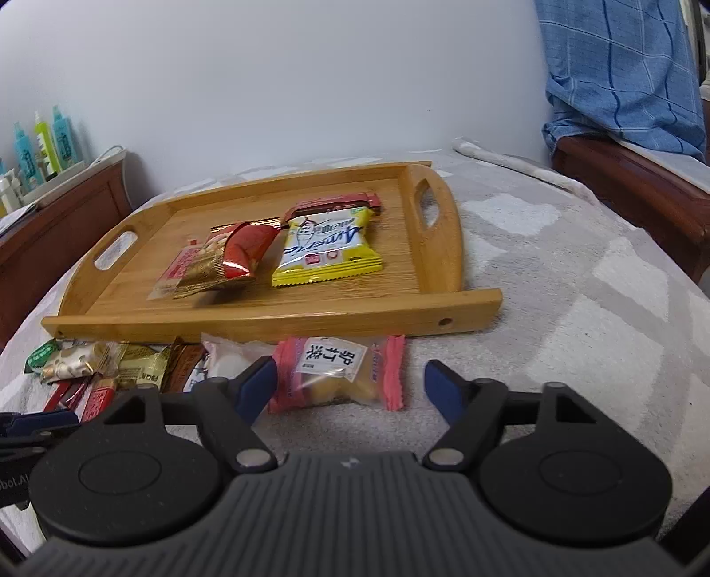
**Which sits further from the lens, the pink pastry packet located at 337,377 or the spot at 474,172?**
The more distant is the spot at 474,172.

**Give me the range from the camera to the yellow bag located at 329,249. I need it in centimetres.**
It's about 23.0 centimeters away.

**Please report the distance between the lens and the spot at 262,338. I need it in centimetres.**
It's 18.8 centimeters away.

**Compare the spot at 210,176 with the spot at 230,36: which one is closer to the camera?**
The spot at 230,36, it seems.

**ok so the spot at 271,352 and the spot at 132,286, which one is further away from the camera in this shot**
The spot at 132,286 sits farther back.

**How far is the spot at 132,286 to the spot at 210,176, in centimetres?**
Looks like 50.2 centimeters.

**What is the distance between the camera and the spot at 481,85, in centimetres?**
54.0 centimeters.

